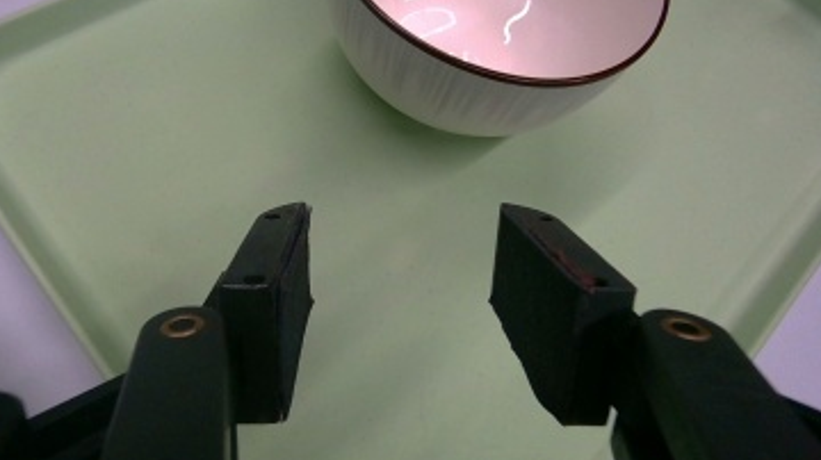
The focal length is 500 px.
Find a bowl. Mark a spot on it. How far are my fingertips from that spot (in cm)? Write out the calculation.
Where the fingertips would meet: pixel (398, 254), depth ≈ 11.4 cm
Bowl: pixel (489, 33), depth ≈ 21.2 cm
Forward = object depth - fingertip depth = 21.2 - 11.4 = 9.8 cm
Right of the fingertips ≈ 4.8 cm
Down from the fingertips ≈ -8.9 cm
Distance = sqrt(forward^2 + right^2 + down^2) = sqrt(9.8^2 + 4.8^2 + (-8.9)^2) = 14.1 cm
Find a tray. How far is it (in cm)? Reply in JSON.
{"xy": [156, 110], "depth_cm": 18.8}
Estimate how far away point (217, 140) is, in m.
0.187
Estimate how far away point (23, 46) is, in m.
0.186
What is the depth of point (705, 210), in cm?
21.1
